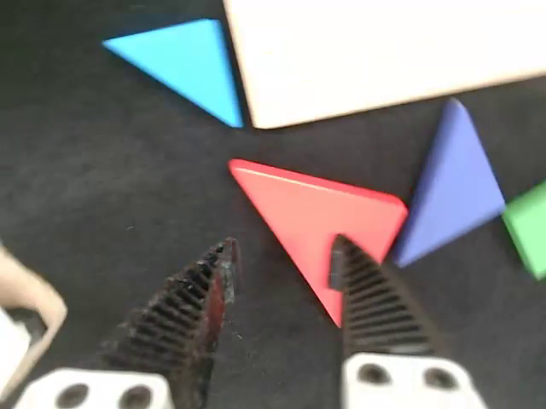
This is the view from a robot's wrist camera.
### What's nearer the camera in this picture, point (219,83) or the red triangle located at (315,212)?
point (219,83)

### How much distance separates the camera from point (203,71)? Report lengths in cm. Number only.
13.0

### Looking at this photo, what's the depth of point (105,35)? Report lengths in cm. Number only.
12.8

